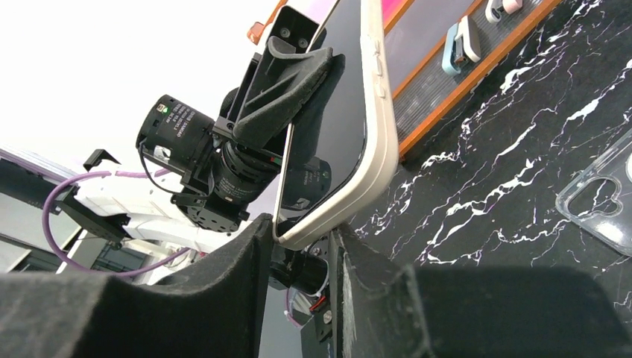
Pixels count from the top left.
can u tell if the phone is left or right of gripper Right.
